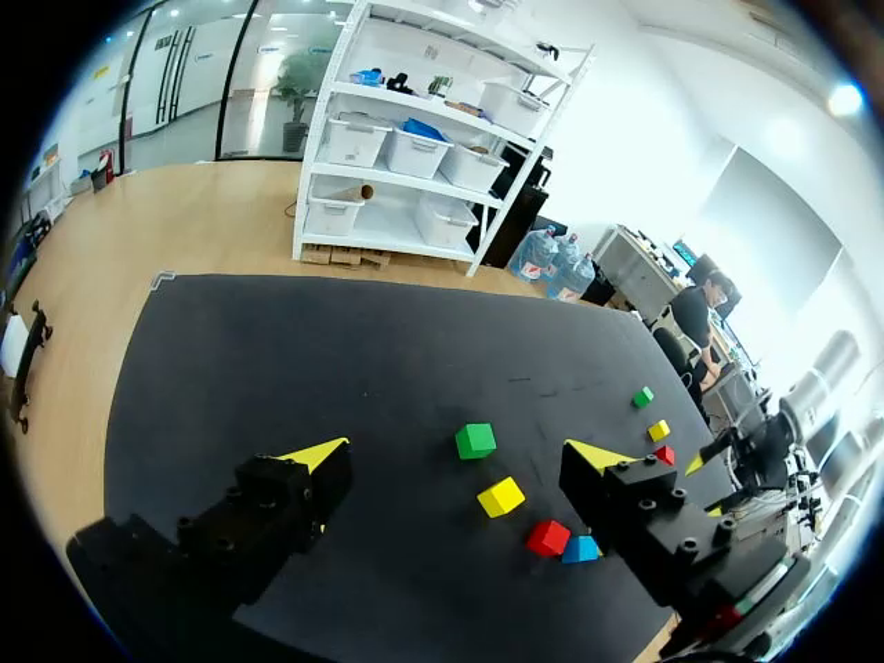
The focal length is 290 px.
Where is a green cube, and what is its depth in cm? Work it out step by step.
Pixel: (477, 442)
Edges: (456, 443), (493, 439)
Span in the image = sqrt((493 - 456)^2 + (443 - 439)^2) = 37 px
True span ≈ 3.9 cm
Distance from the camera = focal length * true span / span in the image = 290 * 3.9 / 37 = 30.6 cm
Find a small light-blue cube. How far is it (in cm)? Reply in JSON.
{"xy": [582, 549], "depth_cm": 23.1}
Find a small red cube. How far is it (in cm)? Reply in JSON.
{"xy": [547, 539], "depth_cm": 23.1}
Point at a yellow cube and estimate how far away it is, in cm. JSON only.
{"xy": [502, 497], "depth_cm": 24.9}
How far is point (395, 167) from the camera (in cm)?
121.0
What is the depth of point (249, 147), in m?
1.853
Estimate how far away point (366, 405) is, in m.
0.292
